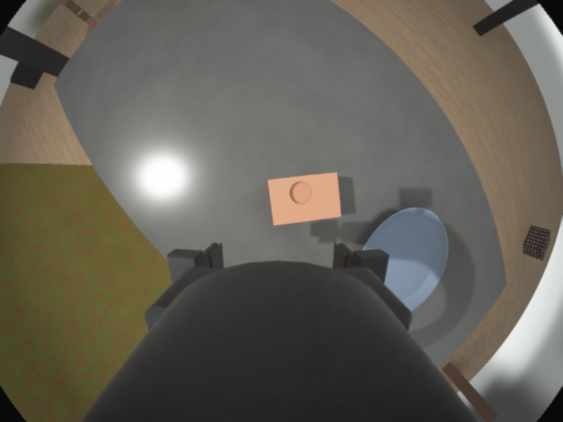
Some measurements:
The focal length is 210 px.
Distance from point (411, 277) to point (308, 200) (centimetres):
27 cm
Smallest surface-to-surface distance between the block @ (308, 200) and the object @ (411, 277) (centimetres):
8 cm
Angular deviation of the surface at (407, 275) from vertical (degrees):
90 degrees
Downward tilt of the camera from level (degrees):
82 degrees
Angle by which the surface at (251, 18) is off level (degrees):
0 degrees
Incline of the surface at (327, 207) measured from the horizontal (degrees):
0 degrees
